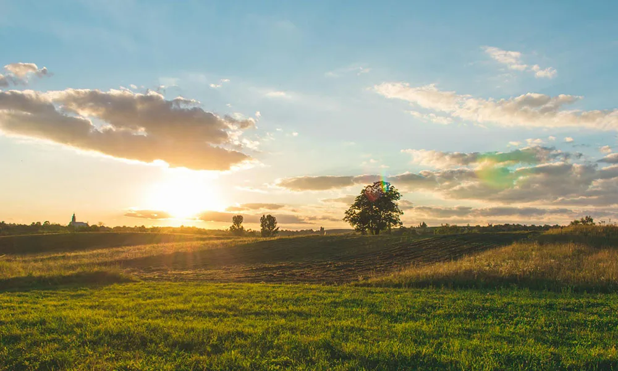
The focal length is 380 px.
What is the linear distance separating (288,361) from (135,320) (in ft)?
19.5

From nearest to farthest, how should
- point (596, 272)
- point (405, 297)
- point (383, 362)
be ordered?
point (383, 362)
point (405, 297)
point (596, 272)

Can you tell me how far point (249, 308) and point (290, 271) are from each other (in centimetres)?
1771

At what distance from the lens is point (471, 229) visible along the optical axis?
252ft

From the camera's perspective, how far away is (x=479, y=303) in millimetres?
13570

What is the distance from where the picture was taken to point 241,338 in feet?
29.7

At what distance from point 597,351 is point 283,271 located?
2412cm

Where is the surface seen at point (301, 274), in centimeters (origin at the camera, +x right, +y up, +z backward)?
(-57, -662, -2781)

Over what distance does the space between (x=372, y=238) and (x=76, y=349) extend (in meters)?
49.3

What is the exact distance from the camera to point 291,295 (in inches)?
624

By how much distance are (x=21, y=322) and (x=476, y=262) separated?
24.1m

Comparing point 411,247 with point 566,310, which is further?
point 411,247

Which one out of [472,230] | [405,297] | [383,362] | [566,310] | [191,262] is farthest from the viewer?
[472,230]

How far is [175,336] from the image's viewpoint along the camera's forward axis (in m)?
9.23

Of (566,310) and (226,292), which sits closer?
(566,310)

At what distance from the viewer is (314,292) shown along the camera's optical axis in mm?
16703

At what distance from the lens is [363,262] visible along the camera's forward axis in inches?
1400

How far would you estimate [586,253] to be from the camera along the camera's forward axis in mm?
28656

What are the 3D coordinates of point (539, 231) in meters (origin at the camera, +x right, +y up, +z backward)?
(30.09, -6.00, -48.91)

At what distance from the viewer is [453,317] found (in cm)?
1155

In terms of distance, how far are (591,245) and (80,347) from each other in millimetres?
39356

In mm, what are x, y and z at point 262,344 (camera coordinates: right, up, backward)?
(-1058, -3658, -8625)

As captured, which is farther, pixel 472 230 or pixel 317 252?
pixel 472 230
